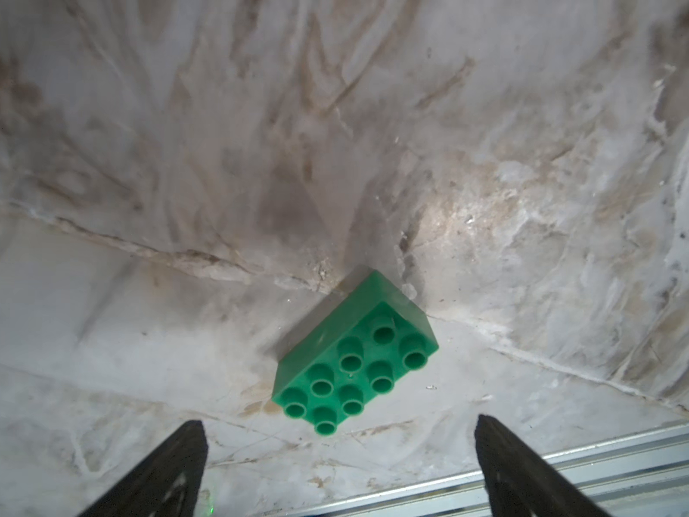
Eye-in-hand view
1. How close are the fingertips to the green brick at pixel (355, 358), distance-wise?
2.4 cm
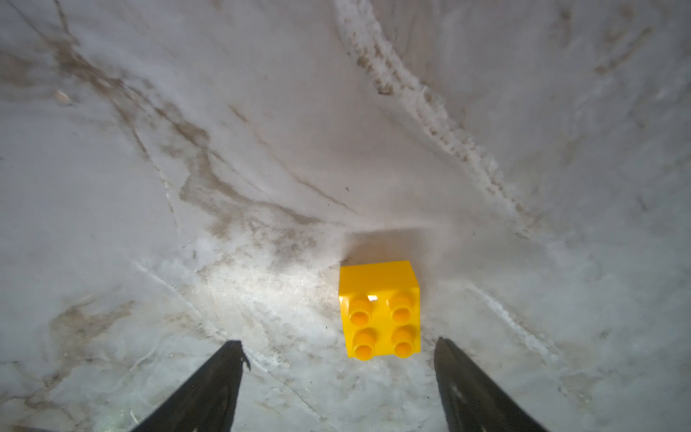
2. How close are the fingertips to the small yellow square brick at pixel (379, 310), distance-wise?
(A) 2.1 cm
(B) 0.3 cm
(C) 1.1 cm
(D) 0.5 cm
(A)
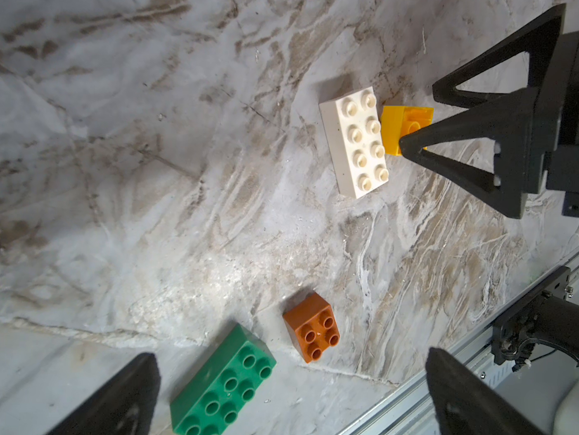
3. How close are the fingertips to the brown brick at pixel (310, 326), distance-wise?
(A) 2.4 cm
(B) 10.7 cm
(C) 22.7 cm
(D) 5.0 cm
(B)
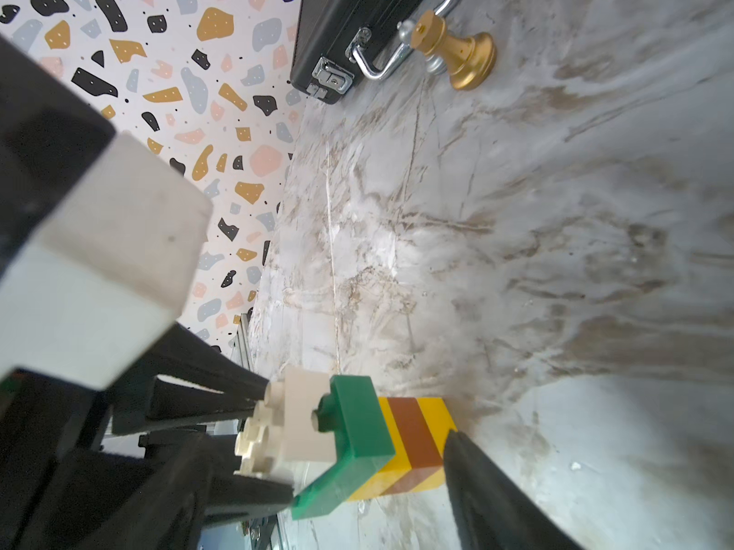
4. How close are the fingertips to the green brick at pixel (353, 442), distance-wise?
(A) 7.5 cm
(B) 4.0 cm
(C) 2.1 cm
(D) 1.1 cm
(C)
